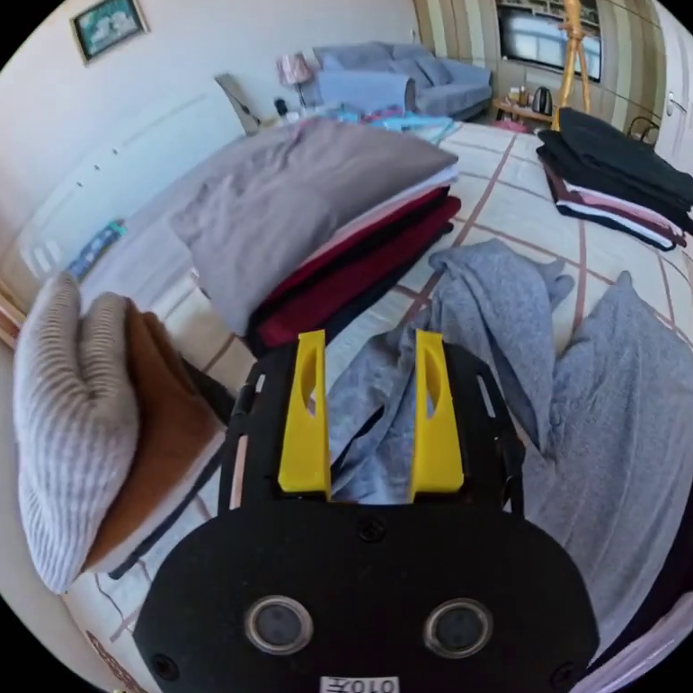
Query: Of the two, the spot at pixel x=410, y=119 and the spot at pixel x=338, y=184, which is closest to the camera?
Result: the spot at pixel x=338, y=184
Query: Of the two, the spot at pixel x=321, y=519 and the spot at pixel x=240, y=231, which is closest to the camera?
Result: the spot at pixel x=321, y=519
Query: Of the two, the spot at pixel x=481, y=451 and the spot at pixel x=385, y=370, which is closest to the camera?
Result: the spot at pixel x=481, y=451
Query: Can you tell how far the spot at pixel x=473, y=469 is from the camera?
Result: 6.3 centimetres
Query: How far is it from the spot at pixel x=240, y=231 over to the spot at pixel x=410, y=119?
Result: 89.3 centimetres
